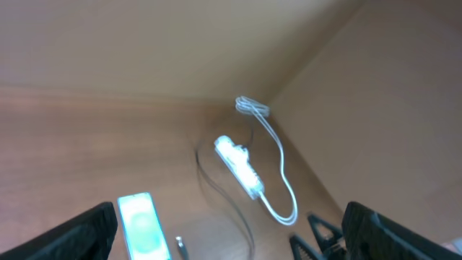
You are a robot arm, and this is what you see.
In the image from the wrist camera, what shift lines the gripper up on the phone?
6.8 inches left, 12.1 inches down.
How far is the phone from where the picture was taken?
About 17.8 inches.
